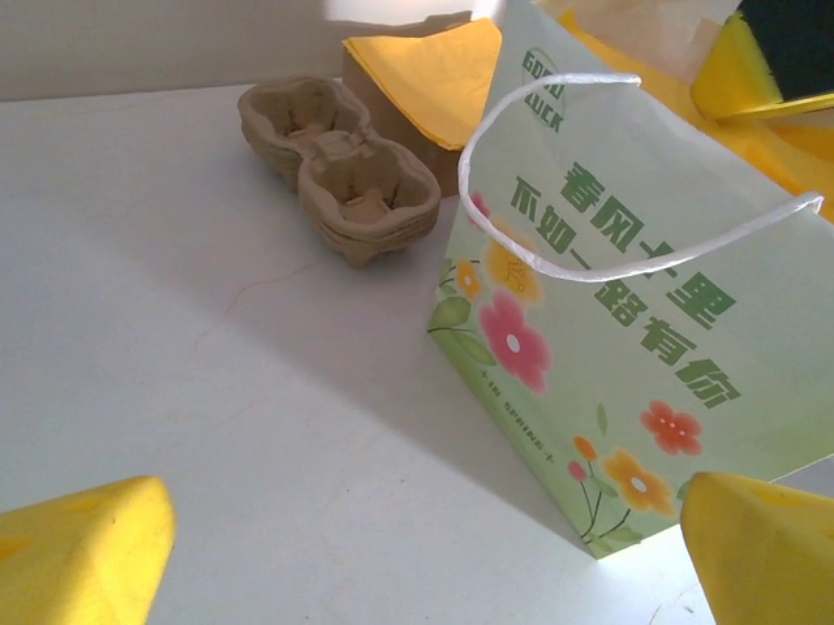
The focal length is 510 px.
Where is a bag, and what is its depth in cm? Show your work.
Position in the image: (626, 339)
Opposite edges: (492, 81), (781, 478)
Apparent span = sqrt((781 - 492)**2 + (478 - 81)**2) = 491 px
Real span ~ 21.1 cm
Distance from the camera = focal length * real span / apparent span = 510 * 21.1 / 491 = 21.9 cm
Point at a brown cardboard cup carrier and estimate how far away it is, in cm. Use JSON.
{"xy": [345, 171], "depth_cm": 44.0}
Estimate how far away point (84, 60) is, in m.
0.531
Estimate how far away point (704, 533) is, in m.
0.088
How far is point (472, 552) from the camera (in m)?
0.329
